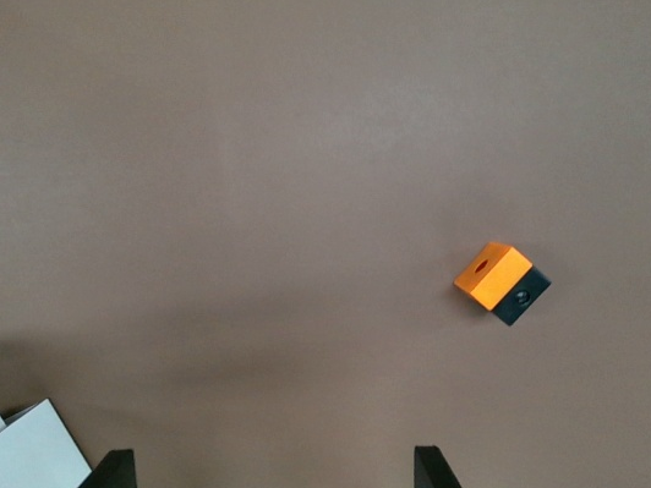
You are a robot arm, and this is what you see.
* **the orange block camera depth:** 54.2 cm
